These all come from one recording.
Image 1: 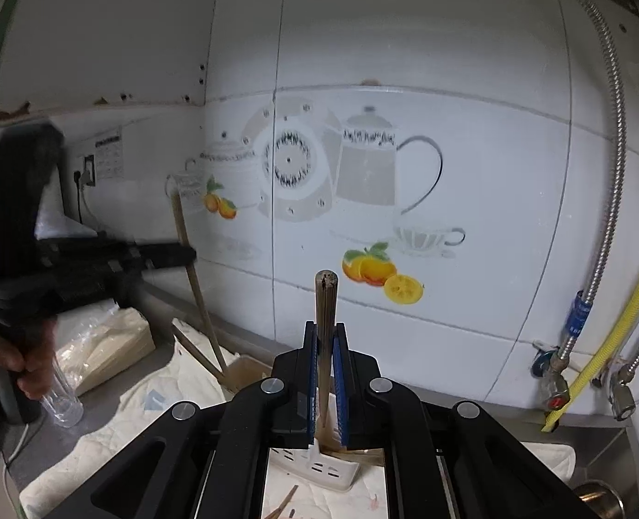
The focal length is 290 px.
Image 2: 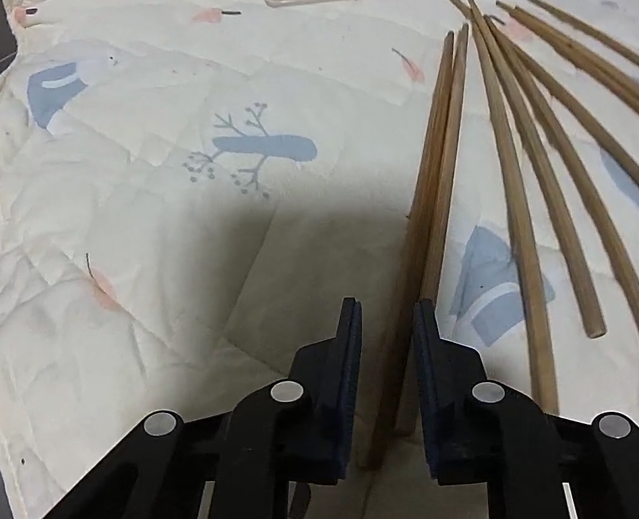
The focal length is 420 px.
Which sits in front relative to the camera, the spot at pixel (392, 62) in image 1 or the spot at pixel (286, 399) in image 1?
spot at pixel (286, 399) in image 1
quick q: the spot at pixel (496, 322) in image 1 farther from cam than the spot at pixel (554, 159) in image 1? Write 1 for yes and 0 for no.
1
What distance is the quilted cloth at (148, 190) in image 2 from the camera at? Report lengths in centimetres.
17.0
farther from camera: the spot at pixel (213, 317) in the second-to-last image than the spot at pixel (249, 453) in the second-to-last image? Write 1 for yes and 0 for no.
1
